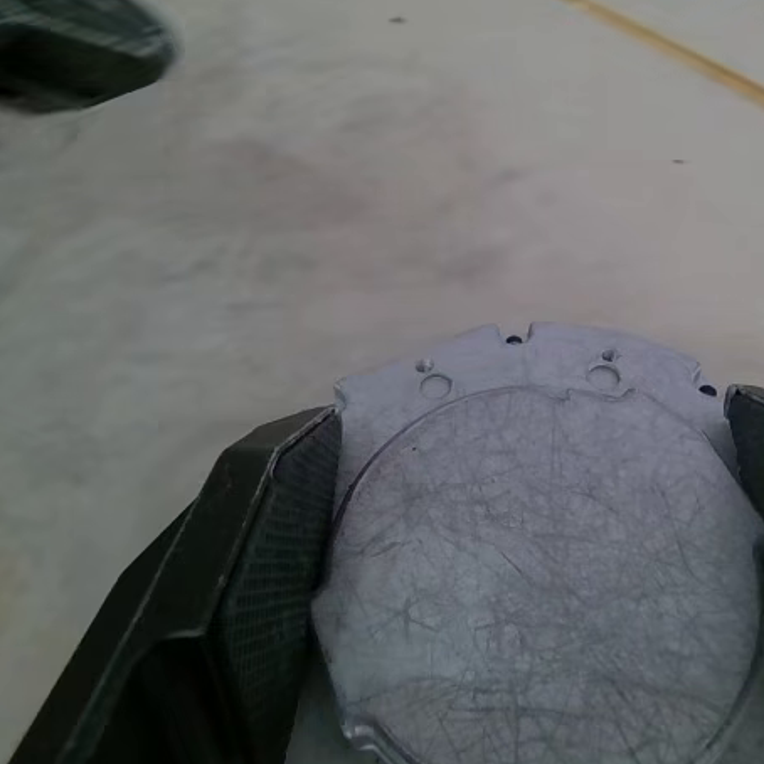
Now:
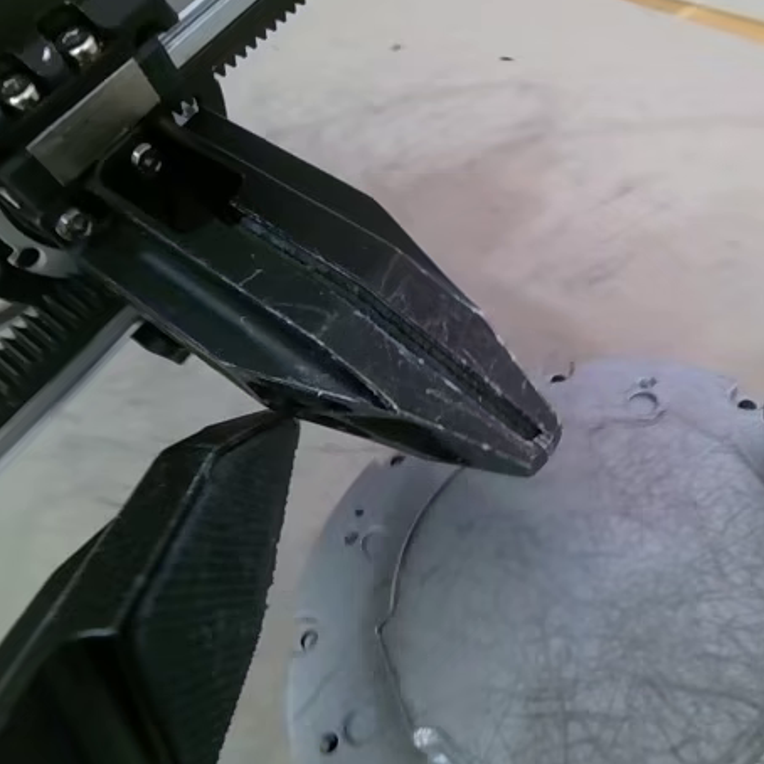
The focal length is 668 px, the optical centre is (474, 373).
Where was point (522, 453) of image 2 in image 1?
moved
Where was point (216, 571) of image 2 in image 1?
on the gripper
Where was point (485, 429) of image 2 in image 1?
moved
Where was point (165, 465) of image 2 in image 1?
on the gripper
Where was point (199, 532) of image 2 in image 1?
on the gripper
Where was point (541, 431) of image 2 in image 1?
moved
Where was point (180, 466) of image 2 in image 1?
on the gripper
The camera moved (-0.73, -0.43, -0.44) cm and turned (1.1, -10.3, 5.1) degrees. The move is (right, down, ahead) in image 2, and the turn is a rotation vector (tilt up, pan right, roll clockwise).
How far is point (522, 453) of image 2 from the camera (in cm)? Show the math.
Match in image 1: it moved, so can't triangulate
Depth ≈ 8.8 cm
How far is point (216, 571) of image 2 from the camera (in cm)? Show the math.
Match in image 1: it moves with the camera, so can't triangulate
Depth ≈ 7.0 cm
